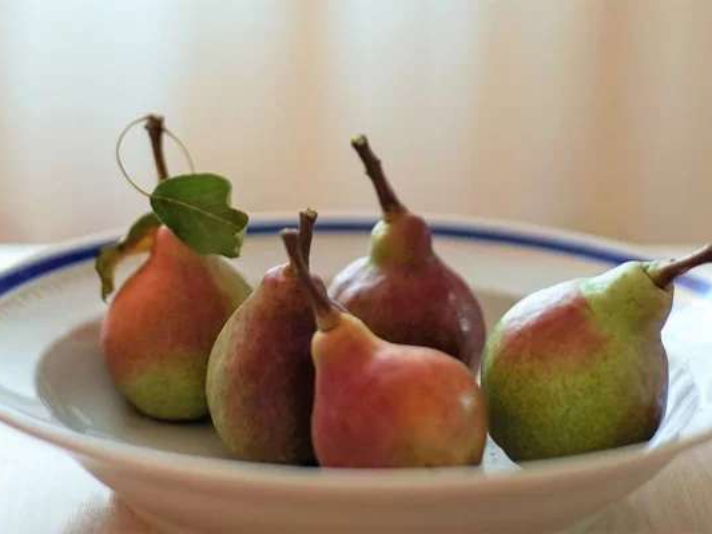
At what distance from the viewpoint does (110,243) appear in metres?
0.55

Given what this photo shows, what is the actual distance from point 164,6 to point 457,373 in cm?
68

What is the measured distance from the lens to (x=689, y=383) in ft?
1.33

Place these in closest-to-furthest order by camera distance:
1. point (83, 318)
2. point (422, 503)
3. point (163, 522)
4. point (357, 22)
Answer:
point (422, 503), point (163, 522), point (83, 318), point (357, 22)

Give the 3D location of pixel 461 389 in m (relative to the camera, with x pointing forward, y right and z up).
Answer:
(0.32, 0.04, -0.04)

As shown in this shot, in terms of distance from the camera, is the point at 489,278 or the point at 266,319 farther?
the point at 489,278

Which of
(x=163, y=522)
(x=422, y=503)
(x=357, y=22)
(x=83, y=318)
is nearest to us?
(x=422, y=503)

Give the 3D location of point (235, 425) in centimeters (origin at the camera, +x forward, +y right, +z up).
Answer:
(36, -5, -6)

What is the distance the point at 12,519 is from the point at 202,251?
0.13m

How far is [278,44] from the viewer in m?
0.92

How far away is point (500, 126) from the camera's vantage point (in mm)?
962

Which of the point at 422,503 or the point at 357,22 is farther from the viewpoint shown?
the point at 357,22

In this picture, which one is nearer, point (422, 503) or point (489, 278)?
point (422, 503)

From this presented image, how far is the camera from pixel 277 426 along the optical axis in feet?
1.16

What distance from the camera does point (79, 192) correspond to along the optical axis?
3.15 feet

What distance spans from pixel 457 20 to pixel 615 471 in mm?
712

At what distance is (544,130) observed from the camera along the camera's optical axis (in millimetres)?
965

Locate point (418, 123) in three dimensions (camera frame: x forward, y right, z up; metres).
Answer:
(0.95, 0.06, 0.15)

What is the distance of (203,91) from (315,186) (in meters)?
0.15

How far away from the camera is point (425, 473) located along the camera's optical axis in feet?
0.86

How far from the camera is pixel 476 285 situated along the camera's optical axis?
22.6 inches

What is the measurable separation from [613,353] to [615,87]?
2.20 feet

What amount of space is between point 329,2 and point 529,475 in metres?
0.72
